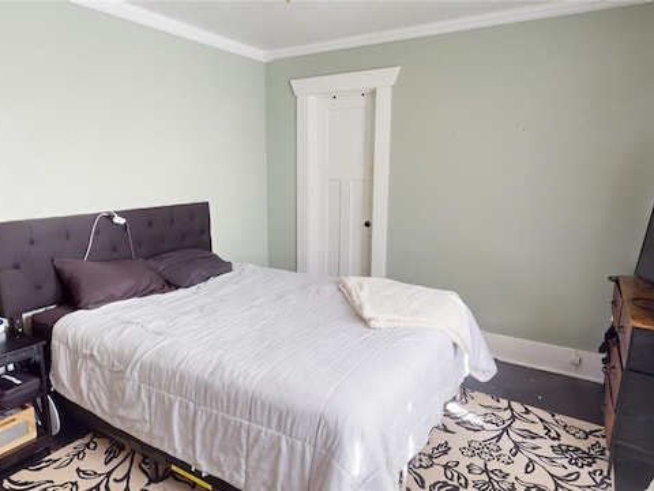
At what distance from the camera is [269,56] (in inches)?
159

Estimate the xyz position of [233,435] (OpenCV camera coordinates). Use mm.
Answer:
(-352, 712, 1647)

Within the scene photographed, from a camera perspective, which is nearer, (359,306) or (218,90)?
(359,306)

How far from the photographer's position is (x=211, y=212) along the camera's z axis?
12.2ft

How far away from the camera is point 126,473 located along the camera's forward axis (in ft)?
6.70

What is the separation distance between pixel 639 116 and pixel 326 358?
2490 millimetres

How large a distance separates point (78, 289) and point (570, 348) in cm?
322

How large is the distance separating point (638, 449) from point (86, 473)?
2.53 meters

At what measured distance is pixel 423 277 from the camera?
3.66 metres

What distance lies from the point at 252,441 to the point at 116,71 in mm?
2496

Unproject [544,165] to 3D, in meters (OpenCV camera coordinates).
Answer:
(1.49, -0.55, 3.13)

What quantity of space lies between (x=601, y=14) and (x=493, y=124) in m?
0.86

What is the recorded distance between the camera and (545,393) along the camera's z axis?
2918 millimetres

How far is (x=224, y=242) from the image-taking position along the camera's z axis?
3.89 meters

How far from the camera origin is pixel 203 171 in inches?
142

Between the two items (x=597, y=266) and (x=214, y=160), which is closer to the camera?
(x=597, y=266)

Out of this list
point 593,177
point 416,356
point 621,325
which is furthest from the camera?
point 593,177

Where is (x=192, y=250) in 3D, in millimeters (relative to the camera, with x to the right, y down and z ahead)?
(-1032, 37, 3353)

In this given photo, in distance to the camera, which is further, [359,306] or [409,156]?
[409,156]

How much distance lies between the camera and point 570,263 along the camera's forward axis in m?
3.13

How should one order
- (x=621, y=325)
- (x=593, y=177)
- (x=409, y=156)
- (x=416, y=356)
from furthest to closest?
(x=409, y=156)
(x=593, y=177)
(x=621, y=325)
(x=416, y=356)

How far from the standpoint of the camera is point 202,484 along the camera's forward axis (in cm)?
179

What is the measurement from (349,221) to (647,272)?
2191 mm
